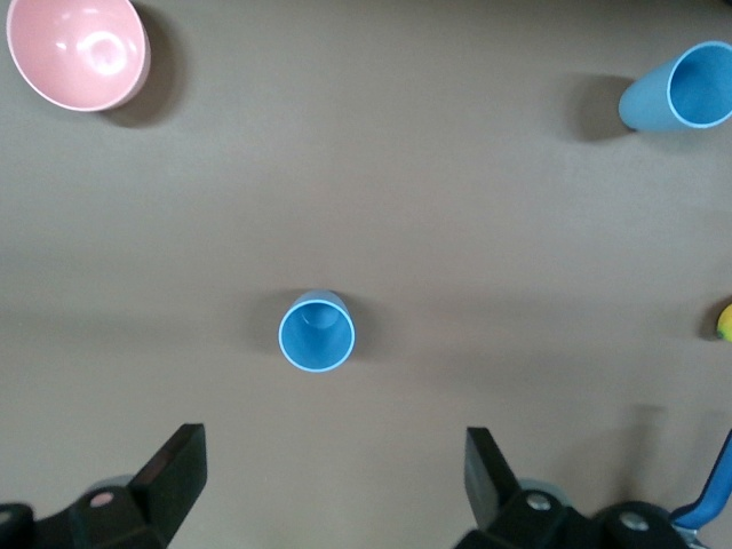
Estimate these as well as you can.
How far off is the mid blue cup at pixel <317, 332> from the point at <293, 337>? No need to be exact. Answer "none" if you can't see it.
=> ~5 cm
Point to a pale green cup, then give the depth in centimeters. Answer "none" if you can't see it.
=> none
